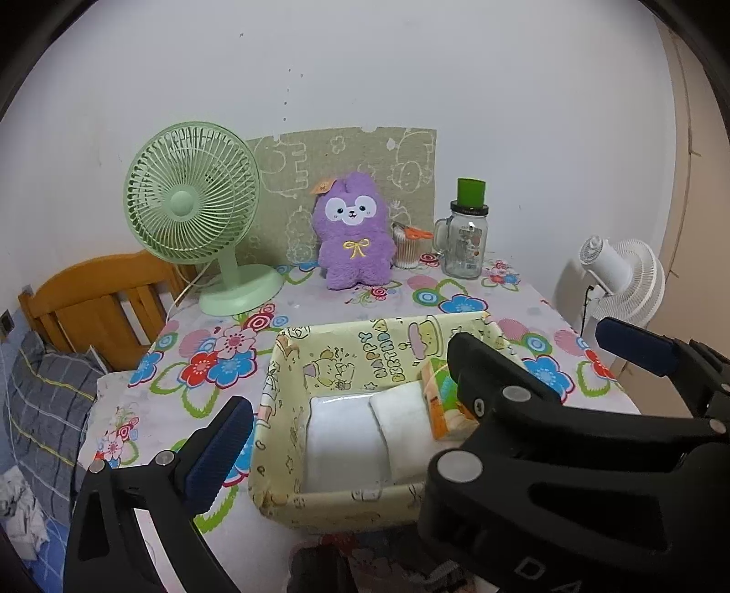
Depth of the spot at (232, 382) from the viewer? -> 31.6 centimeters.
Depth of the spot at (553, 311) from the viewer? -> 41.5 centimeters.
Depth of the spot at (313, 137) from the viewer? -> 45.8 centimeters.
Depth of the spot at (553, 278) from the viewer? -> 70.8 centimeters.
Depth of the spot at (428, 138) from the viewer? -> 48.0 centimeters.
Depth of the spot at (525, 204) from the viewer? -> 57.6 centimeters.
